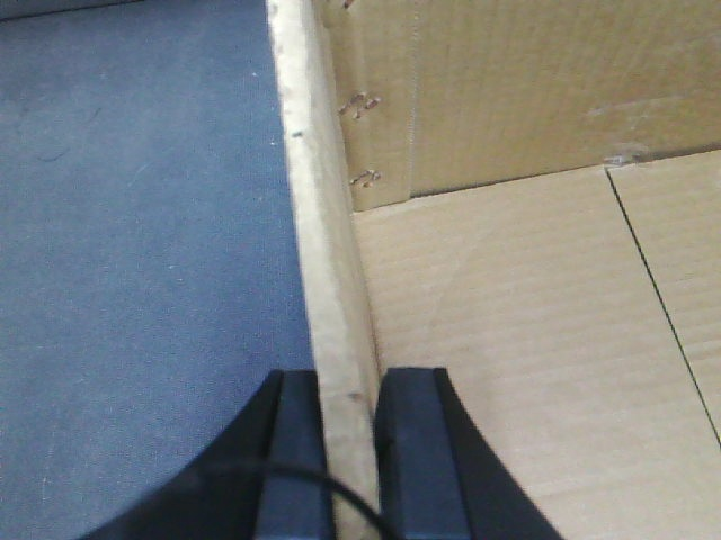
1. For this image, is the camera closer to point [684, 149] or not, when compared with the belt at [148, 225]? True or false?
true
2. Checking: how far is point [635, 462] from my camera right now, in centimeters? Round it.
roughly 26 centimeters
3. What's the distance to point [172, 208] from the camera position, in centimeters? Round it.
roughly 56 centimeters
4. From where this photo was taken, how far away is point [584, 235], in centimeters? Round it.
roughly 31 centimeters
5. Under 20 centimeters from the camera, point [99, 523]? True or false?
false
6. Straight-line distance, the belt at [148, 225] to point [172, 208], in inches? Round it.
roughly 1 inch
